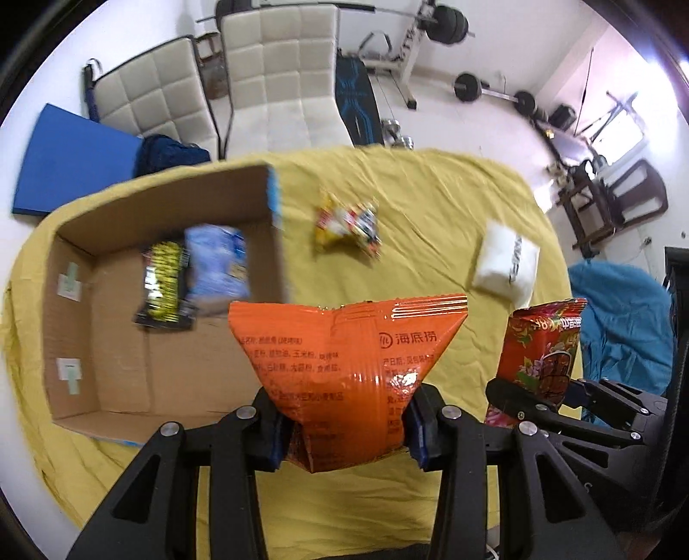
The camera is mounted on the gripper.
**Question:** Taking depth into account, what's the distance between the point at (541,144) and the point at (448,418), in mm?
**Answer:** Straight line: 2856 millimetres.

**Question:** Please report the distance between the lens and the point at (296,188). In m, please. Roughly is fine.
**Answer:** It's about 0.34 metres away.

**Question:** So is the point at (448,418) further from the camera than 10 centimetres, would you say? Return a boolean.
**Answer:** false

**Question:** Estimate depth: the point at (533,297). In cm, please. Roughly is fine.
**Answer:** Somewhere near 34 centimetres.

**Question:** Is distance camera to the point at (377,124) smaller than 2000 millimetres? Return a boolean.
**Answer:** true

